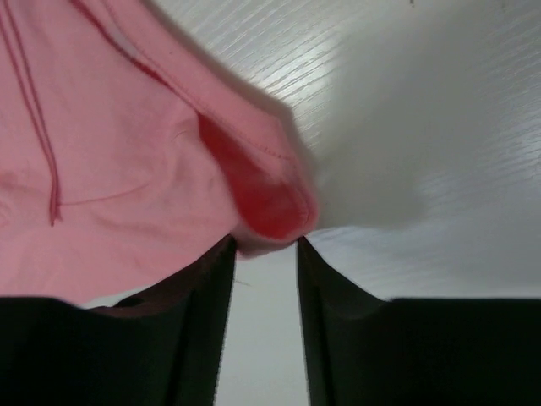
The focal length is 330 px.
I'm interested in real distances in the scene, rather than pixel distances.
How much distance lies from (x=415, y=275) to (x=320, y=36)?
0.106 metres

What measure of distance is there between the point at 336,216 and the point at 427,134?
0.165 feet

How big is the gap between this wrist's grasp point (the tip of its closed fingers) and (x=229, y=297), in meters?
0.028

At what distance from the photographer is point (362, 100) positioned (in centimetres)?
11.7

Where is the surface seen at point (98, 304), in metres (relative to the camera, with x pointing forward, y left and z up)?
(0.252, 0.138, -0.080)

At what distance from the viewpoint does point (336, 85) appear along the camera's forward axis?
0.387 ft

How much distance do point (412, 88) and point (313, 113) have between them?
0.036 m

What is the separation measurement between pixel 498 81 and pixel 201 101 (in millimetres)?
106

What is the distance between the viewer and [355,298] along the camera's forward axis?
0.080 metres

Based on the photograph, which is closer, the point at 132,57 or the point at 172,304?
the point at 172,304

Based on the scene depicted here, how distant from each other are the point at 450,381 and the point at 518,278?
13.0cm

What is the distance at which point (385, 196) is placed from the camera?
5.23 inches

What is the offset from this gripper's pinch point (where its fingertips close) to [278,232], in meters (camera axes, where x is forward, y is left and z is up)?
(0.007, -0.006, 0.004)

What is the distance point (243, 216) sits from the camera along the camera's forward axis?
15.6cm

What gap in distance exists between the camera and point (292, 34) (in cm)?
11.5

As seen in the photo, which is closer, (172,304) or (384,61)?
(172,304)

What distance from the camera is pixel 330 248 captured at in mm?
155

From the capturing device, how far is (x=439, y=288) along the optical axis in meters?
0.145

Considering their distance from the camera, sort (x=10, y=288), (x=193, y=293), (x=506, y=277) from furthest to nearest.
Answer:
(x=10, y=288), (x=506, y=277), (x=193, y=293)

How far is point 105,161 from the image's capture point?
6.74 inches

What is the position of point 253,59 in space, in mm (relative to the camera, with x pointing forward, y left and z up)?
(124, 9, 53)

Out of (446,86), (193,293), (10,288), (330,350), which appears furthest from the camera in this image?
(10,288)

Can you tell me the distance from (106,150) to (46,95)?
0.040 meters

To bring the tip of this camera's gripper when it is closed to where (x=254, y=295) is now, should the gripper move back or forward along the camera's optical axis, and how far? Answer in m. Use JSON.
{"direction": "forward", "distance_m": 0.042}

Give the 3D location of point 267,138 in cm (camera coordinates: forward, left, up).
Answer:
(13.5, 0.4, 2.5)

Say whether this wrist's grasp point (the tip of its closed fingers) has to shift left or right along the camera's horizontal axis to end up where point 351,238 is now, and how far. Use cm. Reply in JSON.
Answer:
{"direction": "right", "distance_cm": 3.9}
